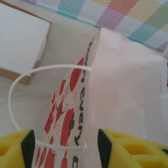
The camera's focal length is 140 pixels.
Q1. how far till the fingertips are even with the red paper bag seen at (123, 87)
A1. Something like 6.6 inches.

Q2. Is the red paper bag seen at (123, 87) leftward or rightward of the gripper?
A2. Right, I think.

